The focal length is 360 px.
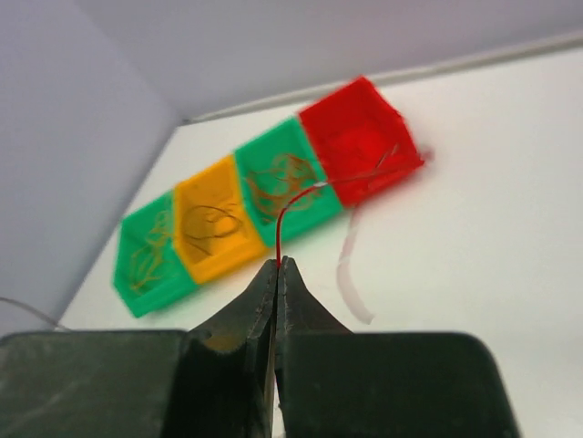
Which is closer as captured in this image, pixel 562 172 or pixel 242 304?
pixel 242 304

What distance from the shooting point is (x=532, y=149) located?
17.00 inches

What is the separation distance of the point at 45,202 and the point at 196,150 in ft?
1.02

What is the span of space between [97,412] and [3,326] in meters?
0.80

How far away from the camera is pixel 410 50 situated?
60.8cm

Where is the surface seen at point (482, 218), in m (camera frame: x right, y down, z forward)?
(0.218, -0.003, 0.412)

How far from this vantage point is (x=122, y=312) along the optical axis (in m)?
0.61

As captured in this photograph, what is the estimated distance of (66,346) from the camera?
0.03m

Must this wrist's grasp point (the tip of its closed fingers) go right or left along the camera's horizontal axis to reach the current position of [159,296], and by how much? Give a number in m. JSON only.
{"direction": "left", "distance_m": 0.195}

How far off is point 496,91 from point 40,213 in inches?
31.78

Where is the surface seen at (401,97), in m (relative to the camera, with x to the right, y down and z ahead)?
(0.179, -0.206, 0.595)

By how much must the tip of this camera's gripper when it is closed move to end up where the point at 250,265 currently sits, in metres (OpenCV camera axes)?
(-0.058, 0.046, 0.388)

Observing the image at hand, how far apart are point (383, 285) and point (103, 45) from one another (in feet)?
2.54

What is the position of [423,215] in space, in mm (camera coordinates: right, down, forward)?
(163, -7, 451)

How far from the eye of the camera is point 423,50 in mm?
601

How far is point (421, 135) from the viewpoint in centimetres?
52.7

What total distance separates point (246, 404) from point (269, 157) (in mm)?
553

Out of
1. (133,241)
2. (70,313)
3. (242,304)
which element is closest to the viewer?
(242,304)

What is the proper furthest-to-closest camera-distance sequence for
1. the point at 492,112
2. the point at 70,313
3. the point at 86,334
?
the point at 70,313 → the point at 492,112 → the point at 86,334

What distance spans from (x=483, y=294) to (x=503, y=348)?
0.181 ft

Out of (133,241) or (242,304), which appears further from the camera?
(133,241)

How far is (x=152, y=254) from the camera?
0.63 m

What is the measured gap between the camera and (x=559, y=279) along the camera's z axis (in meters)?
0.34

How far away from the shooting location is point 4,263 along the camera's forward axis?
2.071ft

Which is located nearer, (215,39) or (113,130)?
(215,39)

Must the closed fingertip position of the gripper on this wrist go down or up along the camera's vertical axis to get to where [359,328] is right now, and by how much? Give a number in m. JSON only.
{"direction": "down", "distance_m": 0.102}

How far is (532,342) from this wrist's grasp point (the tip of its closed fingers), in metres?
0.30
